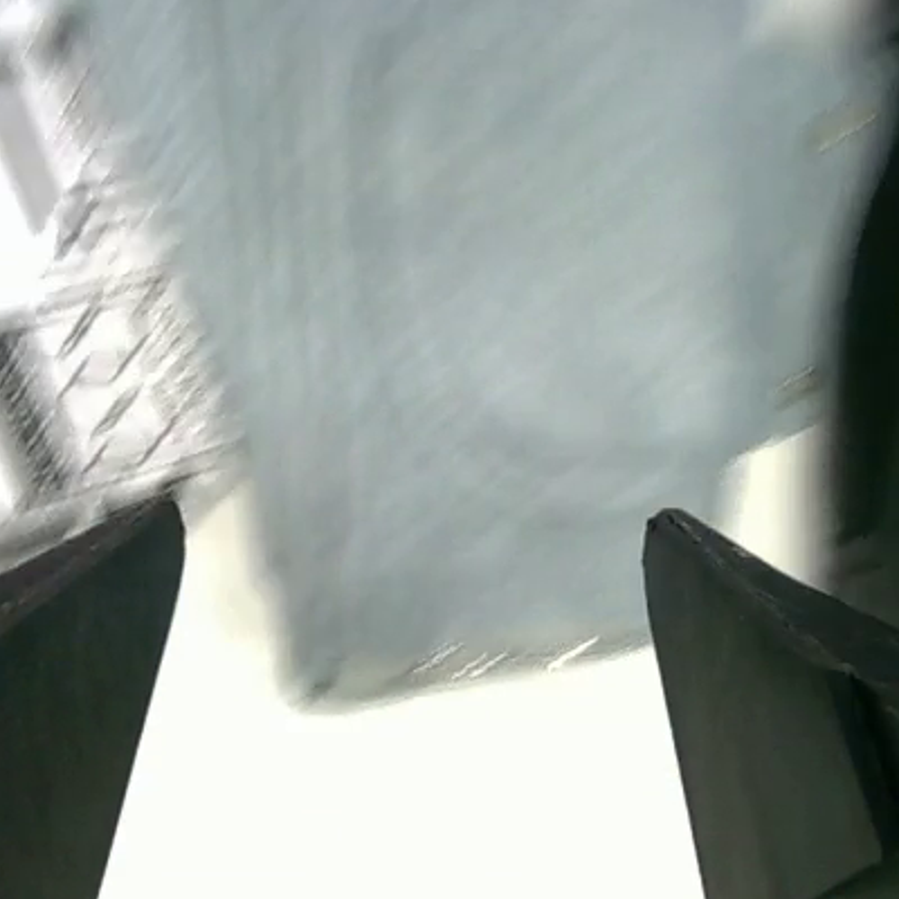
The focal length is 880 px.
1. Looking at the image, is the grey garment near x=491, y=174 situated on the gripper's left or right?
right
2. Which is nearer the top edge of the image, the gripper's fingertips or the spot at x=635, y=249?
the spot at x=635, y=249
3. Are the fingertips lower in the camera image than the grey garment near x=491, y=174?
yes
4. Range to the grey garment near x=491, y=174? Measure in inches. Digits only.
10.2
